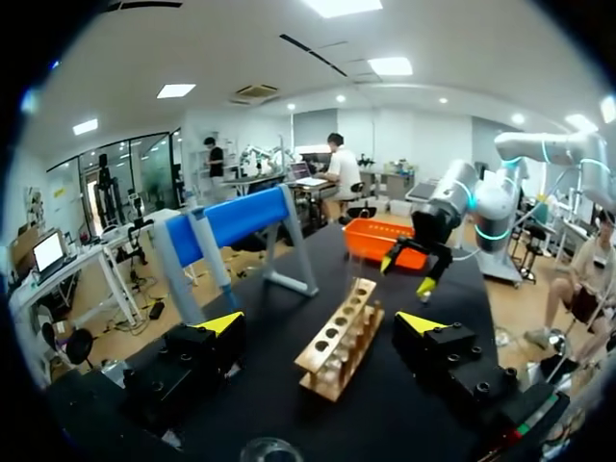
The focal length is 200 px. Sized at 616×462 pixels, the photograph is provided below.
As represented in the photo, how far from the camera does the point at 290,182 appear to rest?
7.647ft

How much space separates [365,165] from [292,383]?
4841mm

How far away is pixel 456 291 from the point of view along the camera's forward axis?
0.484 m

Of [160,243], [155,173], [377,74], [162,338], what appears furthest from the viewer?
[155,173]

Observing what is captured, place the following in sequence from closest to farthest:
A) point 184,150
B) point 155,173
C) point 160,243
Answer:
point 160,243, point 184,150, point 155,173

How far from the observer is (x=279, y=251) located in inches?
94.46

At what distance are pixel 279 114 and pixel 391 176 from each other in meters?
3.970

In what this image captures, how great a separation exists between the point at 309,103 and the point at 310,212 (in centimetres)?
339.9

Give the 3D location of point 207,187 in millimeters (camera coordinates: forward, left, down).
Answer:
(3983, 2471, -1196)

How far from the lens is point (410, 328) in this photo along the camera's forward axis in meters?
0.088

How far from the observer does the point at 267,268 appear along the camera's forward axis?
564mm

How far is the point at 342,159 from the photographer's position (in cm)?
244.9

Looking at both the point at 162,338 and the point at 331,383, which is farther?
the point at 162,338

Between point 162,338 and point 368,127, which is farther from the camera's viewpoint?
point 368,127

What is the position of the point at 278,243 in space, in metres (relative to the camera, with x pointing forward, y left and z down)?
(2.644, 0.516, 0.030)

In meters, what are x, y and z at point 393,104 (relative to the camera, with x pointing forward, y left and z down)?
(4.081, -1.894, -3.448)

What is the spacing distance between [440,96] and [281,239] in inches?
161.61

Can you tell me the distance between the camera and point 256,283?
0.555 m

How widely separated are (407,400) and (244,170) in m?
5.463

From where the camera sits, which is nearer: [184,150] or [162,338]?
[162,338]

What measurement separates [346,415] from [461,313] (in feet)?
1.228

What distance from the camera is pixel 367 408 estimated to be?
0.234 meters

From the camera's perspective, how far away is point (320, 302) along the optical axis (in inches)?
19.07
